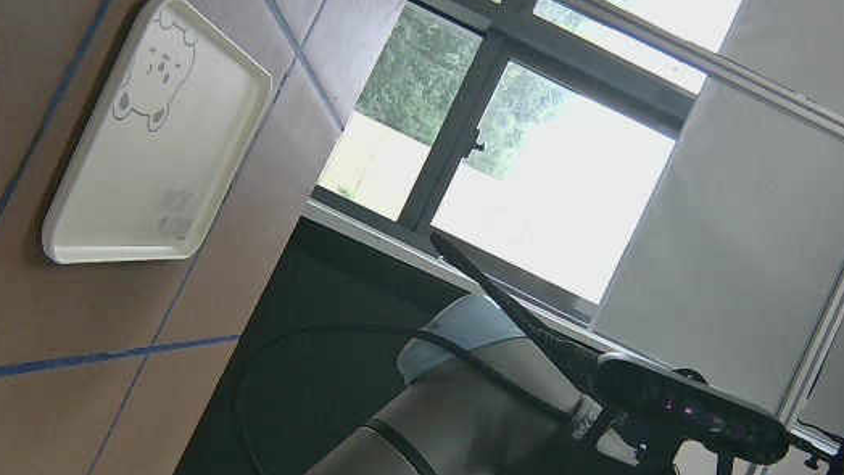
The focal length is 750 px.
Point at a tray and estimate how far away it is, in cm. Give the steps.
Position in the image: (184, 99)
Edge pixels: (109, 259), (217, 28)
Size in pixels = sqrt((217 - 109)**2 + (259 - 28)**2) = 255 px
Actual size ~ 22.3 cm
Distance = focal length * actual size / size in pixels = 750 * 22.3 / 255 = 65.6 cm
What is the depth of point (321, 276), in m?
1.941
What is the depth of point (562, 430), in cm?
42.2
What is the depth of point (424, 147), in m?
2.777
